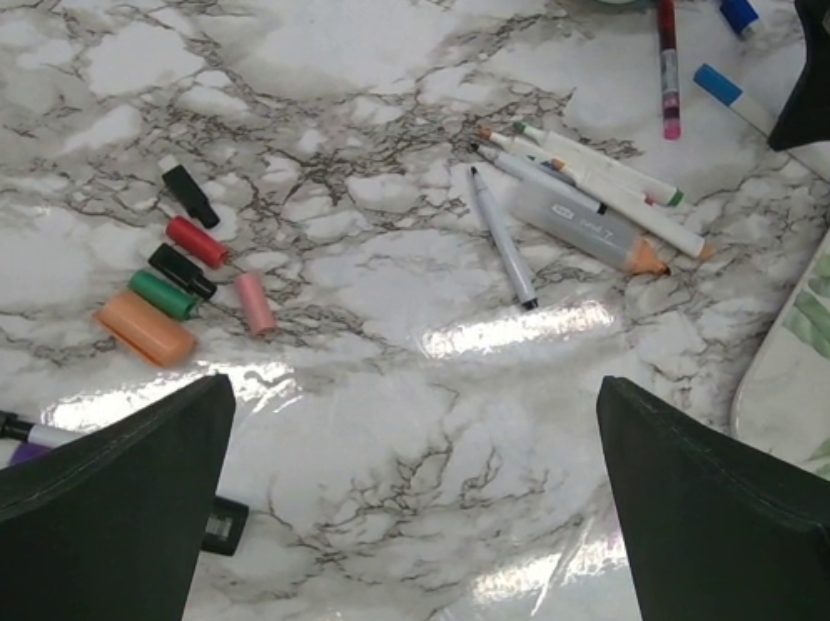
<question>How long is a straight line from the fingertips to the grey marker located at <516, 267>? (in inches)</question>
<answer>approx. 8.8 in</answer>
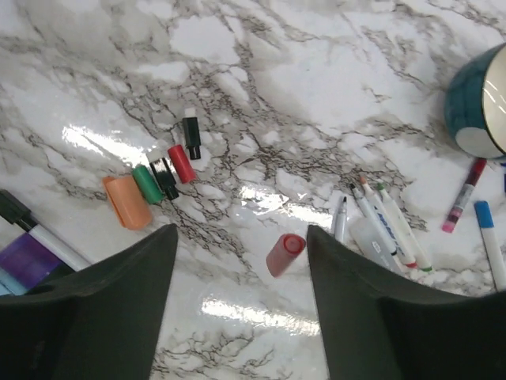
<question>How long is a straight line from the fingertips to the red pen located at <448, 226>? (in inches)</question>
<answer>approx. 11.3 in</answer>
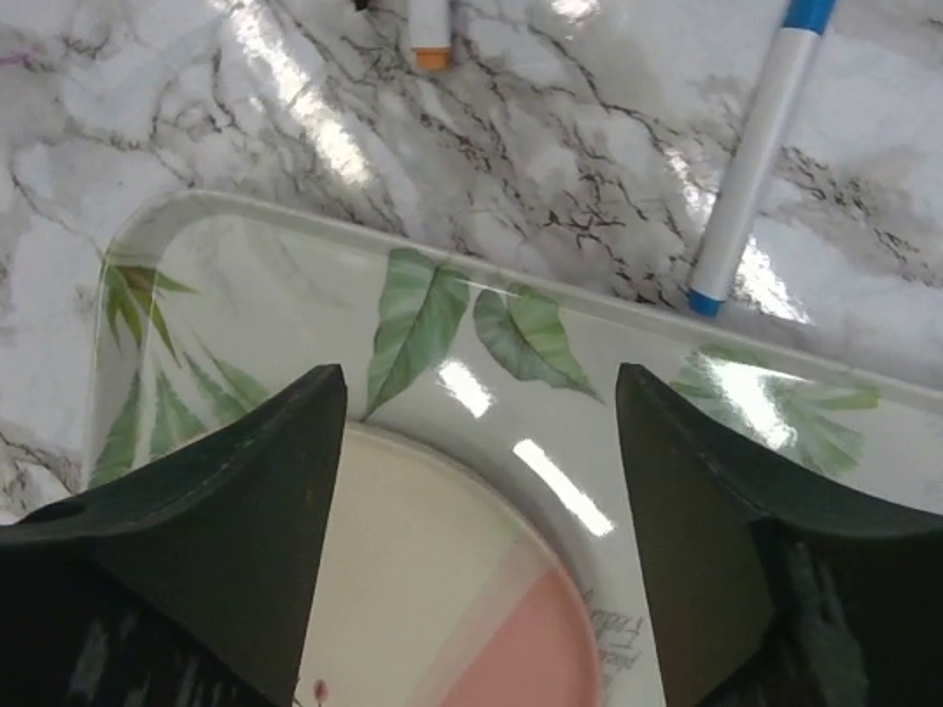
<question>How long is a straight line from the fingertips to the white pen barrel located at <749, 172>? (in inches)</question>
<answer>approx. 4.8 in</answer>
